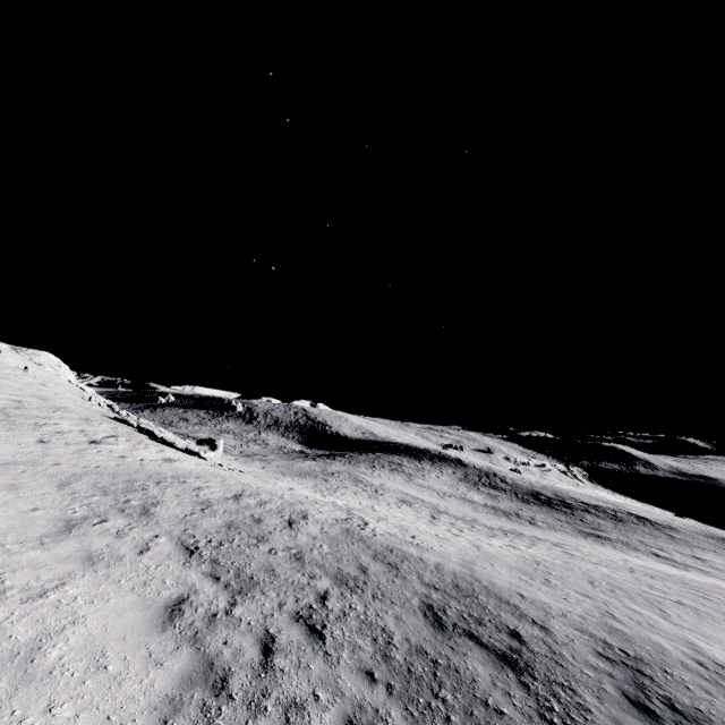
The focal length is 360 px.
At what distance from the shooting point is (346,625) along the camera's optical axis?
7.83 m

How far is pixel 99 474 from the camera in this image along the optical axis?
41.5ft

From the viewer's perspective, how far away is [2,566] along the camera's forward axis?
23.0 feet

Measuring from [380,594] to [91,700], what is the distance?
616cm

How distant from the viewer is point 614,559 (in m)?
25.8

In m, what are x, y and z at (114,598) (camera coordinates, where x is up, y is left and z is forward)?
(-4.59, 4.81, 7.04)

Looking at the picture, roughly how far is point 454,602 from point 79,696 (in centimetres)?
804

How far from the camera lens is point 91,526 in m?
9.31

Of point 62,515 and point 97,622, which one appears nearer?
point 97,622

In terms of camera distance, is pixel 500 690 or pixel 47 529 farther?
pixel 47 529

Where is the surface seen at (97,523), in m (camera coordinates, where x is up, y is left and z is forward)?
(-4.23, 6.94, 9.51)

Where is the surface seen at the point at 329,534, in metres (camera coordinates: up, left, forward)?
(-6.02, 1.17, 12.71)

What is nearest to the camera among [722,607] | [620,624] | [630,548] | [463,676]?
[463,676]

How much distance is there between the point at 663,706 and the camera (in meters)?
7.05

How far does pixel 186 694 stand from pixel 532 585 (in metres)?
10.7

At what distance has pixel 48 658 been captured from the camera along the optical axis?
5465 mm

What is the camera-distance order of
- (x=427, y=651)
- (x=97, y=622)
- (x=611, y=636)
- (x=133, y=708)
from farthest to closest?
(x=611, y=636), (x=427, y=651), (x=97, y=622), (x=133, y=708)

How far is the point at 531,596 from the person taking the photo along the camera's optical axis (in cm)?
1065

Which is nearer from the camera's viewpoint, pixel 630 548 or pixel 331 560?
pixel 331 560

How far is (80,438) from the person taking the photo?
51.9 ft

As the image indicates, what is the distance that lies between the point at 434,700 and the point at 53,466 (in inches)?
517

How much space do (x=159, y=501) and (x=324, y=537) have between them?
219 inches

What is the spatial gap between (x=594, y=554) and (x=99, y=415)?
35426mm
